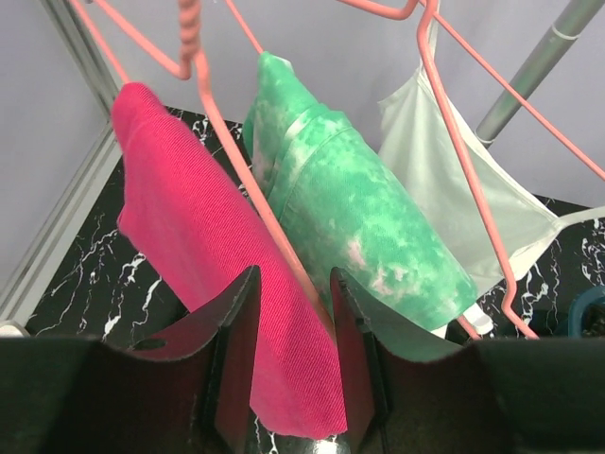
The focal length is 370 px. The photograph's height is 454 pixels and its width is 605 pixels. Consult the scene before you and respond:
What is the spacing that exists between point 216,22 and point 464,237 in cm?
44.3

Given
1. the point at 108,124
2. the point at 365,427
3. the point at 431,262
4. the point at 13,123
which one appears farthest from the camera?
the point at 108,124

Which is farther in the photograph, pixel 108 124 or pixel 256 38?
pixel 108 124

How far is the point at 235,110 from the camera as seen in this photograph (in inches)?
26.36

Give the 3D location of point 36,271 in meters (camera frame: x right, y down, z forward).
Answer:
(-0.406, 0.063, 0.554)

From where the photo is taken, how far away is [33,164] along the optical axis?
0.558 meters

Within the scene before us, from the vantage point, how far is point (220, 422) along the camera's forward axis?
0.247 feet

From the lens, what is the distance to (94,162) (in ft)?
2.130

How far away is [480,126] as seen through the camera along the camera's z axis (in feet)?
1.253

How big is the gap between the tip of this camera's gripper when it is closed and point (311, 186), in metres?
0.121

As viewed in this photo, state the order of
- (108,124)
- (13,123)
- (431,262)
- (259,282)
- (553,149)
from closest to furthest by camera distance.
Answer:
(259,282) < (431,262) < (13,123) < (553,149) < (108,124)

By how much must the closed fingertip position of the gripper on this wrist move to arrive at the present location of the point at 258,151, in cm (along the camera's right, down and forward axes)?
(-3.7, -8.7, 16.8)

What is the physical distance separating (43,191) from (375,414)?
0.684 metres

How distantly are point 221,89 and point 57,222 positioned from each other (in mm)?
349

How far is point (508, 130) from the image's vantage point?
0.566m

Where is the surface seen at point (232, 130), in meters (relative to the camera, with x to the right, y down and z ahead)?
(-0.134, -0.185, 0.685)

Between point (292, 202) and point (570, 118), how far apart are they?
48.0 cm

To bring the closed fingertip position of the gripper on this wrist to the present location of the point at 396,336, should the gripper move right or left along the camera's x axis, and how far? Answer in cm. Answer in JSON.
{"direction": "right", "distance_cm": 2.2}

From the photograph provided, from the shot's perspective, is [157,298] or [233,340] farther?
[157,298]

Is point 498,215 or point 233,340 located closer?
point 233,340

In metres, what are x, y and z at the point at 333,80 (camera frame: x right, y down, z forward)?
(0.045, -0.228, 0.561)

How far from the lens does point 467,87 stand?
51.6cm

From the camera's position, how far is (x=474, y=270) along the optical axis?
1.371 ft

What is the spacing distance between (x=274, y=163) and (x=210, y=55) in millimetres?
380

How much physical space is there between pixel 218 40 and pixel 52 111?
285mm

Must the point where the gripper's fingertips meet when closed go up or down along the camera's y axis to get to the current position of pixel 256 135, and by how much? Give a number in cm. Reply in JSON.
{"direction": "up", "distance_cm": 10.1}

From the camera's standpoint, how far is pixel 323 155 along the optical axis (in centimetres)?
25.6
